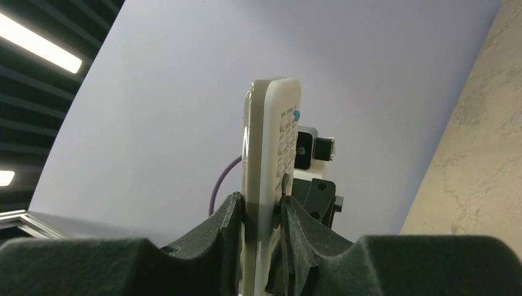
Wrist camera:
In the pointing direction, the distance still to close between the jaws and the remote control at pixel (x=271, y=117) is 0.9 cm.
